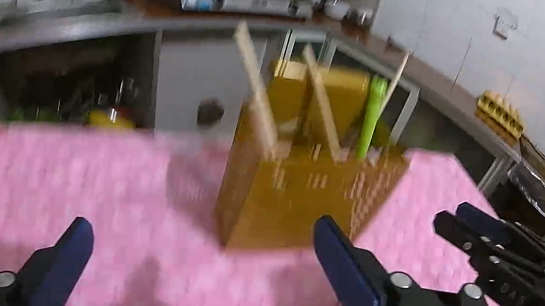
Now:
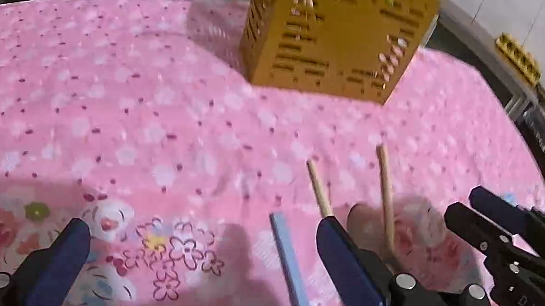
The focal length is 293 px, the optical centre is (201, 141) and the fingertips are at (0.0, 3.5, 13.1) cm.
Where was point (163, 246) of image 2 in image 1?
out of view
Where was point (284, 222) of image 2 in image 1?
out of view
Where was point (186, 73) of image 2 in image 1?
[165, 249]
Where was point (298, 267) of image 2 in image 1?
out of view
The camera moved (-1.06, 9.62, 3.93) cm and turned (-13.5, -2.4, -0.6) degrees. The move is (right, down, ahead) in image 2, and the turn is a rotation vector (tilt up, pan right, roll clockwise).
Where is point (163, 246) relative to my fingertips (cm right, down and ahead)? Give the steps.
Same point in image 1: out of view, so can't triangulate
Depth by eye ≈ 15.1 cm
Right of the camera ≈ -2.1 cm
Down from the camera ≈ 5.7 cm
From the fingertips = (right, down, depth) − fingertips = (-2.1, 5.7, 15.1) − (0.0, 3.5, 13.1) = (-2.1, 2.2, 2.0) cm
If I closed now, would that point be between the fingertips? no
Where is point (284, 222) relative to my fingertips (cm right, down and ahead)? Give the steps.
Same point in image 1: out of view, so can't triangulate
Depth by eye ≈ 16.9 cm
Right of the camera ≈ 5.1 cm
Down from the camera ≈ 5.0 cm
From the fingertips = (right, down, depth) − fingertips = (5.1, 5.0, 16.9) − (0.0, 3.5, 13.1) = (5.1, 1.5, 3.8) cm
If I closed now, would that point be between the fingertips? no
